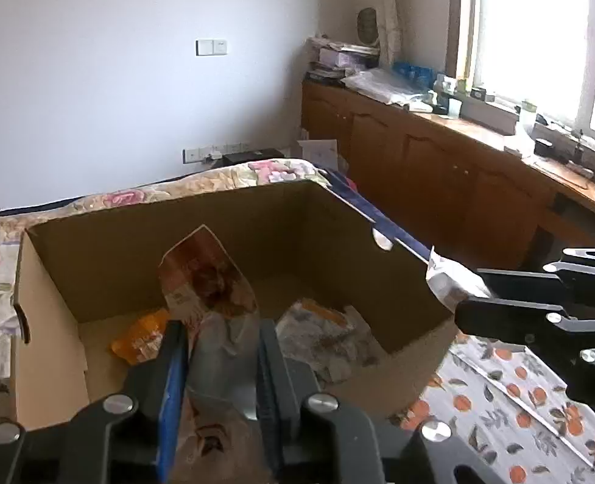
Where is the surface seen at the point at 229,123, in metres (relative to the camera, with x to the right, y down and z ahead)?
(-0.369, -0.675, 2.032)

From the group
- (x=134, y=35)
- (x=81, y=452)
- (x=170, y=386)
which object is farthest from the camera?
(x=134, y=35)

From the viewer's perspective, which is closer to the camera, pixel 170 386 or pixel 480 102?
pixel 170 386

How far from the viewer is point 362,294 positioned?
0.372 m

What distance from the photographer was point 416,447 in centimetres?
7.2

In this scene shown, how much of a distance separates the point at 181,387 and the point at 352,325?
282mm

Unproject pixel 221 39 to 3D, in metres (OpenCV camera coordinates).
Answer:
(-0.361, -1.075, 1.749)

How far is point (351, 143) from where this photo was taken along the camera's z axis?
1.955 m

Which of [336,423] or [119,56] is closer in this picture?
[336,423]

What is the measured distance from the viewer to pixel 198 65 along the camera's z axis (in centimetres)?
175.8

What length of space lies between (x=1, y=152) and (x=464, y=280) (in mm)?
1980

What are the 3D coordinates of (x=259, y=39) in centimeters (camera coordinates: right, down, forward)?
(-17.0, -112.4, 186.3)

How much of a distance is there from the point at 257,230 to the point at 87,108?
64.07 inches

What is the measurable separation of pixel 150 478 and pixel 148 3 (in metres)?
1.948

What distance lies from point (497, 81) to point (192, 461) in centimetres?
212.1

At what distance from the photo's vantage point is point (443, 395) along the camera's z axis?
0.333 meters

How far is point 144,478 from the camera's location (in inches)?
2.45

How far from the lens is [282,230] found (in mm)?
425

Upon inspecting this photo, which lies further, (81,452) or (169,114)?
(169,114)

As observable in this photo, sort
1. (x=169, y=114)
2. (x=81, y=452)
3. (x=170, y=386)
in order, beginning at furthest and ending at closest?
(x=169, y=114)
(x=170, y=386)
(x=81, y=452)

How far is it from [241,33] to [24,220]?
4.884ft

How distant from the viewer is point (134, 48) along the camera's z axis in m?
1.523

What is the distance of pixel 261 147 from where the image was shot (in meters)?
2.227
